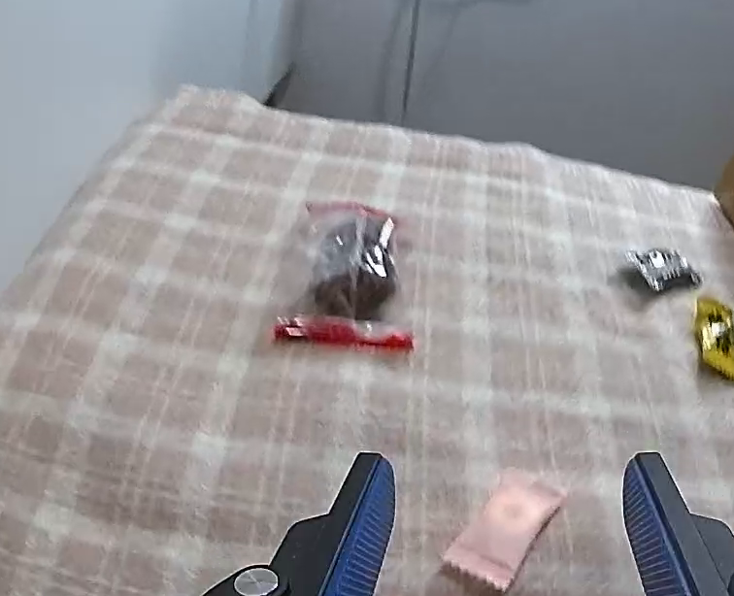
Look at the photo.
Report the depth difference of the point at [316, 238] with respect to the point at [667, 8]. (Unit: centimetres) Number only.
-33.1

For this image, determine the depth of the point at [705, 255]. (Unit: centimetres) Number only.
31.1

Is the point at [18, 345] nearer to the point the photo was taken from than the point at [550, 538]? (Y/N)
N.

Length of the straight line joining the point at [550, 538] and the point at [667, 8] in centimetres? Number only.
69.0

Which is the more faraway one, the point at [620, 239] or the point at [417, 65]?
point at [417, 65]

